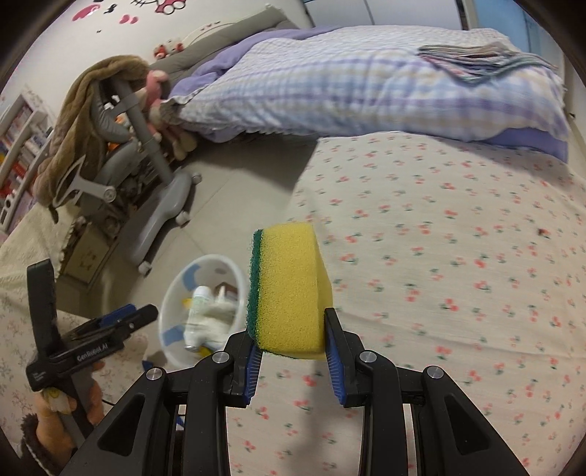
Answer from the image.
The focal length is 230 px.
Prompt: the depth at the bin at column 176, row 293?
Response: 36.0 cm

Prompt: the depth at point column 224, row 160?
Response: 115.6 cm

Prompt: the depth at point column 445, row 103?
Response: 21.8 cm

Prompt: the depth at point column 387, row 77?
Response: 29.6 cm

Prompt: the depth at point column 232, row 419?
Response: 20.0 cm

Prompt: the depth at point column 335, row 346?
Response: 8.1 cm

